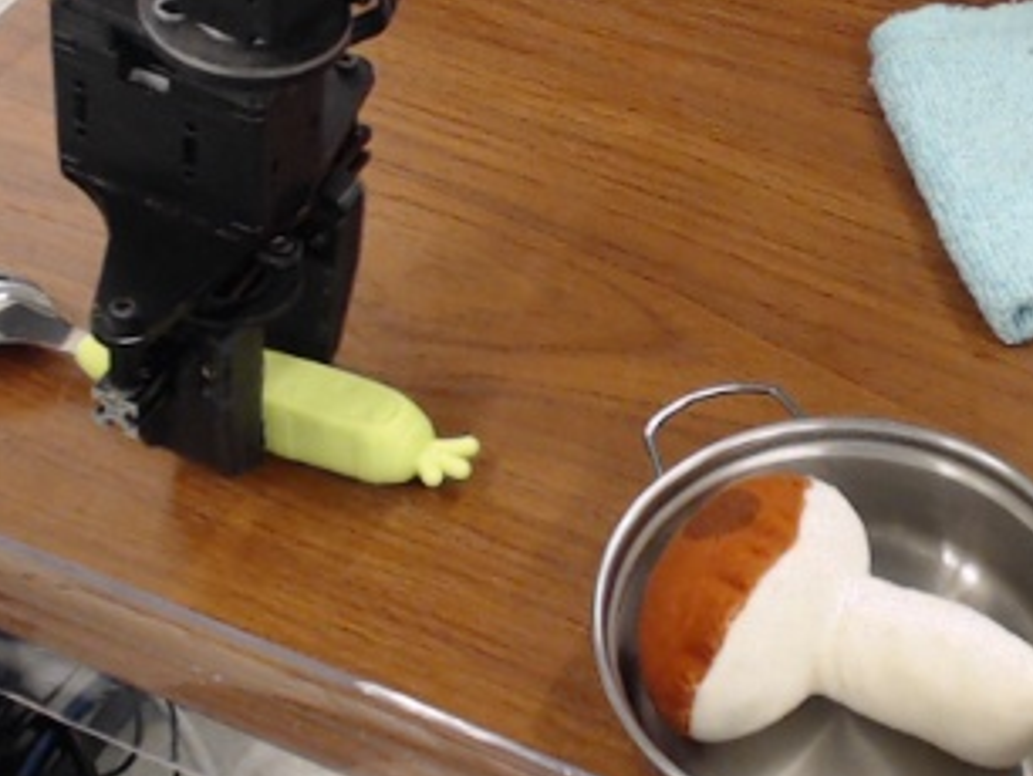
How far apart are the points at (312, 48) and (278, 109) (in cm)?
1.6
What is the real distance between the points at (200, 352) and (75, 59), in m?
0.062
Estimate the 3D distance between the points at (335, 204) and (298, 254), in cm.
2.3
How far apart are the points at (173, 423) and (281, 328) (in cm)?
4.5
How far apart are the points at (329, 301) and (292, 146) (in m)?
0.065
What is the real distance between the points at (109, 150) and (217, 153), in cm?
2.6
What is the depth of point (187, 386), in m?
0.419
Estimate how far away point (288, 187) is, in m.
0.418
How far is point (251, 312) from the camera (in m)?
0.480
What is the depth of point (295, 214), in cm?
42.1
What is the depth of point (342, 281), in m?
0.468
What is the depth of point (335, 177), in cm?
45.1
